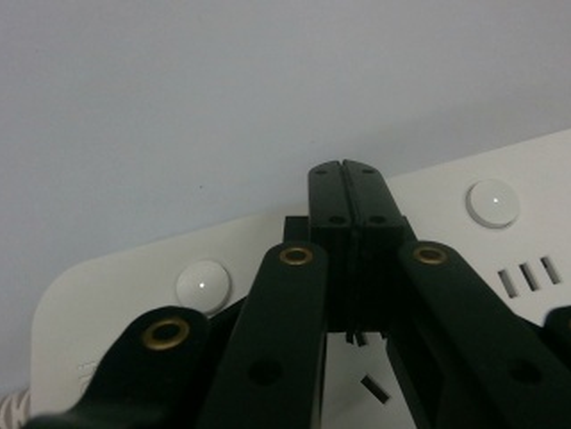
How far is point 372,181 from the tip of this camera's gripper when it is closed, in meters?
0.015

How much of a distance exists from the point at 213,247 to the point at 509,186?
0.283ft

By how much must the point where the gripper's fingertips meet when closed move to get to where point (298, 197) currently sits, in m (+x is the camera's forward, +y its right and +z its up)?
(0.040, -0.008, 0.002)

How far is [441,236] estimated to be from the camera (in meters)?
0.105

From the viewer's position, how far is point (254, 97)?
0.550ft

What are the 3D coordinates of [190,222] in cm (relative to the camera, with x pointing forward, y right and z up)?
(14.7, -3.5, -0.3)

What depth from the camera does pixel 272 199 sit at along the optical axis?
0.486ft

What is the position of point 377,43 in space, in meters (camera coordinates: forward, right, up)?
(0.174, 0.042, 0.078)

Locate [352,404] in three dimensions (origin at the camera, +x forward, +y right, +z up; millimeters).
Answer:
(91, 16, -45)

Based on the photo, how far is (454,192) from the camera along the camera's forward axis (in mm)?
109

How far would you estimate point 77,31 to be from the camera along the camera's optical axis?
7.53 inches

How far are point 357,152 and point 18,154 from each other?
5.44 inches

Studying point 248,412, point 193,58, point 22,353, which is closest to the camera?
point 248,412

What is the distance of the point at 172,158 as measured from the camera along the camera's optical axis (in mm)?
159

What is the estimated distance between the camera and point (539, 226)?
103 mm

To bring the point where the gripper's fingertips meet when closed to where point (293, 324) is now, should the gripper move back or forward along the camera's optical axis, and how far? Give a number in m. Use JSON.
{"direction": "back", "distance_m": 0.049}

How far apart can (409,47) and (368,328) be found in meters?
0.139

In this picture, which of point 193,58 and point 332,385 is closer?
point 332,385

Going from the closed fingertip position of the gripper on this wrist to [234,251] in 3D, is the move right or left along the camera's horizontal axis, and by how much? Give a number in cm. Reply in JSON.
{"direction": "left", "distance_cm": 2.7}

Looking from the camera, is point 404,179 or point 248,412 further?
point 404,179

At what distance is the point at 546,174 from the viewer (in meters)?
0.109

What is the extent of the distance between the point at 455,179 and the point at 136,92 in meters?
0.138

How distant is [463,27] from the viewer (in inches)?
6.88

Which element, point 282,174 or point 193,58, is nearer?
point 282,174

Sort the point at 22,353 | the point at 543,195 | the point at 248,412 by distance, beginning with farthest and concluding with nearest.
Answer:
1. the point at 22,353
2. the point at 543,195
3. the point at 248,412

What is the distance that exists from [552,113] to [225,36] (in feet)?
0.486

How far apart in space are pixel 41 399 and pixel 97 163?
9.2 centimetres
